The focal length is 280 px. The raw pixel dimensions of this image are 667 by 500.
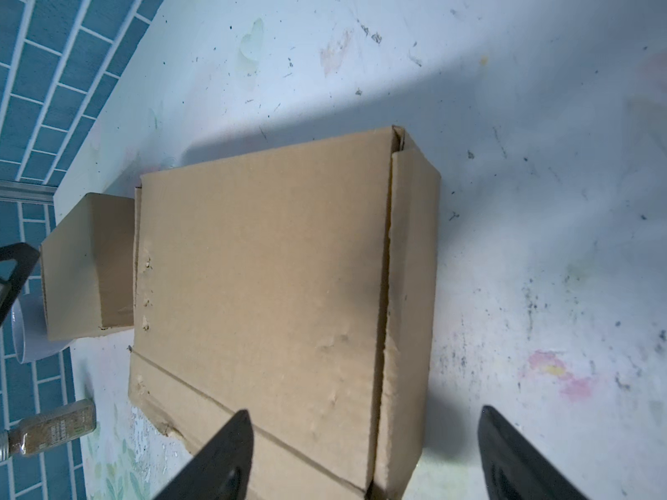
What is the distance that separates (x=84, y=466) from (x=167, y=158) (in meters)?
0.713

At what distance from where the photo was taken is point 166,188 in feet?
0.841

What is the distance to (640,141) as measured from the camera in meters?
0.110

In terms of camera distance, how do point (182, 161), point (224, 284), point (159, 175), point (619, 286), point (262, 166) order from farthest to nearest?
point (182, 161) > point (159, 175) > point (224, 284) > point (262, 166) > point (619, 286)

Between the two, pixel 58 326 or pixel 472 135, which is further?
pixel 58 326

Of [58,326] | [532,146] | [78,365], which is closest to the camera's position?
[532,146]

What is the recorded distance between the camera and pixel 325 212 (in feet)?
0.478

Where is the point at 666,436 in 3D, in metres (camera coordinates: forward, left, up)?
(0.101, -0.141, -0.073)

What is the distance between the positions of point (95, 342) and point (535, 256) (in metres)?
0.703

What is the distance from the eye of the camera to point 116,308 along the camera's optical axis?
0.390m

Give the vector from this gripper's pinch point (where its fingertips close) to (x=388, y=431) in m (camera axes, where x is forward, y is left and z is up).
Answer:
(0.032, -0.017, -0.024)

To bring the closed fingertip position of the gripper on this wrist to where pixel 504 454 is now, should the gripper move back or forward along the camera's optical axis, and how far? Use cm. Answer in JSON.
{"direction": "back", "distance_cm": 2.4}

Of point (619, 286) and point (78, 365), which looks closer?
point (619, 286)

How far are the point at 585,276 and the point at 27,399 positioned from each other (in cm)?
96.2

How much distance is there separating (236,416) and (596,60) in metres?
0.200

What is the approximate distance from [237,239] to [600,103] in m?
0.204

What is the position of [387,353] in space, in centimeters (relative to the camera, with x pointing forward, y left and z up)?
(12.5, -2.5, -4.5)

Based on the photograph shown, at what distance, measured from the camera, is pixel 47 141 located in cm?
62.3

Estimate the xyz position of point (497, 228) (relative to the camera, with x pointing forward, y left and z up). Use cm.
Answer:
(14.4, -8.9, 1.0)

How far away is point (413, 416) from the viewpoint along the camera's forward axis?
14.6cm

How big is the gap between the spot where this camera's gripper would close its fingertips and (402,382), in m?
0.046

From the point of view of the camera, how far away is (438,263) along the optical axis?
6.42 inches

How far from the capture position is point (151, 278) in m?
0.272

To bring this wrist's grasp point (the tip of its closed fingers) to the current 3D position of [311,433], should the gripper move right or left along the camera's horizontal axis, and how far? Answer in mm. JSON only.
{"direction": "left", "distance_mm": 20}

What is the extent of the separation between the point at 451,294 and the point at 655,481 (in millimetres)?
111

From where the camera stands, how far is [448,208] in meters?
0.160

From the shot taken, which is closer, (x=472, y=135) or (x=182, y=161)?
(x=472, y=135)
